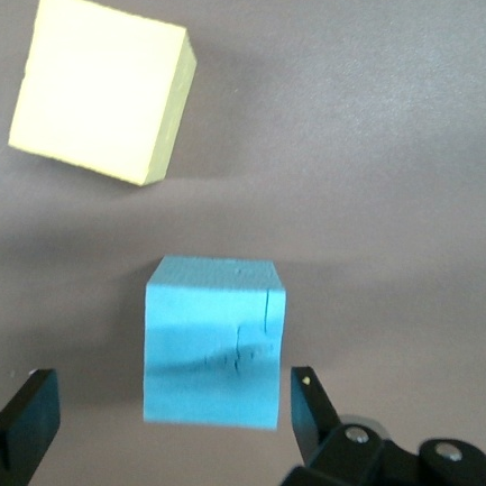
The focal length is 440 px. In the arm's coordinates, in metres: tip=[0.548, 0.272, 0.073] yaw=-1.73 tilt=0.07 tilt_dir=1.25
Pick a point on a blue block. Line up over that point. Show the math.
Blue block: pixel (214, 340)
Where the gripper would land: (181, 353)
Offset right in the image ≈ 0.014 m
Offset up in the image ≈ 0.005 m
Image right, in the arm's axes = (cos(yaw), sin(yaw)) = (cos(-1.73), sin(-1.73)) = (-0.159, -0.987)
Image up, in the arm's axes = (-sin(yaw), cos(yaw)) = (0.987, -0.159)
Move = offset right × image right + offset up × image up = 0.014 × (-0.159, -0.987) + 0.005 × (0.987, -0.159) = (0.003, -0.015) m
Target = tip + move = (0.548, 0.272) + (0.003, -0.015) = (0.551, 0.257) m
Distance to move = √(0.003² + (-0.015)²) = 0.015 m
Lined up before moving (within 0.02 m)? 0.015 < 0.02, so yes
